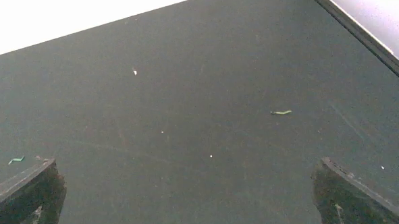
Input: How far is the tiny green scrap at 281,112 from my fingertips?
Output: 24.2 cm
